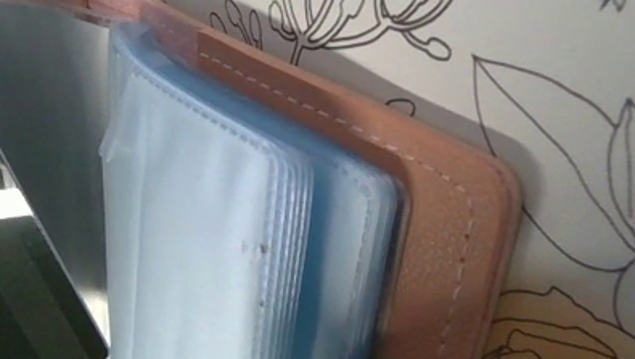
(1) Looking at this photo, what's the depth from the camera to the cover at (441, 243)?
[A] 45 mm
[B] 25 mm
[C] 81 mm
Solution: C
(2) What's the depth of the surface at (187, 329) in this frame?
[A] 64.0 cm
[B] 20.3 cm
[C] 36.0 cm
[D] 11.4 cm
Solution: D
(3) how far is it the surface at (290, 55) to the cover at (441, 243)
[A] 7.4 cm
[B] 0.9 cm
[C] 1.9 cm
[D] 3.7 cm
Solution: D
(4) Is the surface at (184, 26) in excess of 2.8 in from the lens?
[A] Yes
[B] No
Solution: A
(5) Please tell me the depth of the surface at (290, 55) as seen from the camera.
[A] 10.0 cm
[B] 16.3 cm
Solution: A
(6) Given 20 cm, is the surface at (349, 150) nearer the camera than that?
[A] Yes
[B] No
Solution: A
